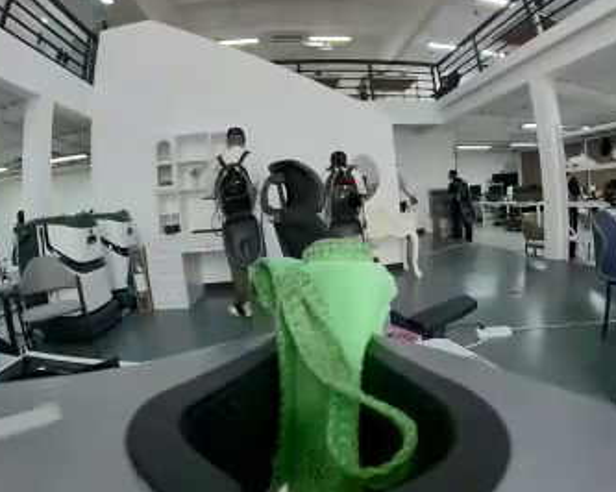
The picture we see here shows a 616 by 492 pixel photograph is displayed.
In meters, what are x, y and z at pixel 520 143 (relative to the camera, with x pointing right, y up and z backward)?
(5.076, 2.305, -5.260)

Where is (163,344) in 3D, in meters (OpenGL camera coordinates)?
(-1.121, -0.793, -2.055)

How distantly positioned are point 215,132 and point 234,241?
1436 millimetres

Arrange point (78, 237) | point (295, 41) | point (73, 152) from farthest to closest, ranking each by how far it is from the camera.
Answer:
point (295, 41), point (73, 152), point (78, 237)

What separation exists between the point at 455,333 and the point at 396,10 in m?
7.536

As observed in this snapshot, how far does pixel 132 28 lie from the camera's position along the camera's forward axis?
2700mm

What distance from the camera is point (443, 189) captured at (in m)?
5.495

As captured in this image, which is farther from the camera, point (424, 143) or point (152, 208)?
point (424, 143)

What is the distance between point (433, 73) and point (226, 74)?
4318 millimetres

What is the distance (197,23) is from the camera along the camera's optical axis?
5577 millimetres

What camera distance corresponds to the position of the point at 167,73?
111.78 inches

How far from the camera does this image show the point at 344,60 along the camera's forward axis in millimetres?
4392

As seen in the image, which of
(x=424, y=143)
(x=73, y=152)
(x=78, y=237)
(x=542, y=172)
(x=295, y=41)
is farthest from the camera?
(x=295, y=41)

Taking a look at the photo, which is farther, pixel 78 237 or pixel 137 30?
pixel 137 30

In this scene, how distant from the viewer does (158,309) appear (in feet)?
9.106

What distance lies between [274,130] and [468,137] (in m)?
4.942

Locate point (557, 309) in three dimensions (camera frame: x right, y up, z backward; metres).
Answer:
(1.995, -0.595, -1.781)

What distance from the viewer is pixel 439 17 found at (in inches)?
193.91

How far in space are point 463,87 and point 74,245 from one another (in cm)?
550.2

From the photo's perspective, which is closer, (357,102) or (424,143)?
(357,102)

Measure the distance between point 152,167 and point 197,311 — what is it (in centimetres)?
171.7

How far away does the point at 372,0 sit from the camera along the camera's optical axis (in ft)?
16.759

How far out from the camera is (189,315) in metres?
2.642
